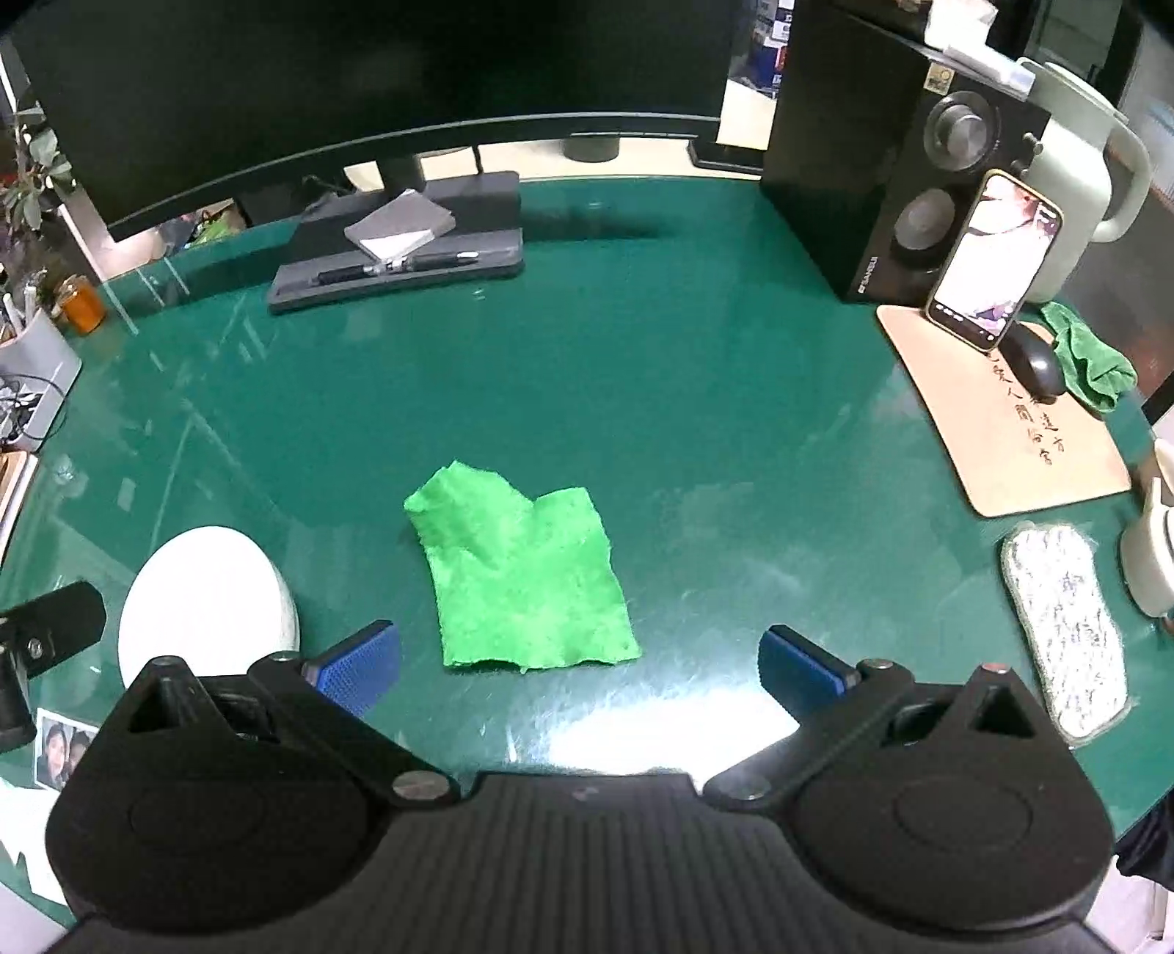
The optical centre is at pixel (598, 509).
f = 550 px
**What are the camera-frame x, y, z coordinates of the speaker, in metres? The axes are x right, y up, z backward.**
(0.209, 0.249, -0.272)

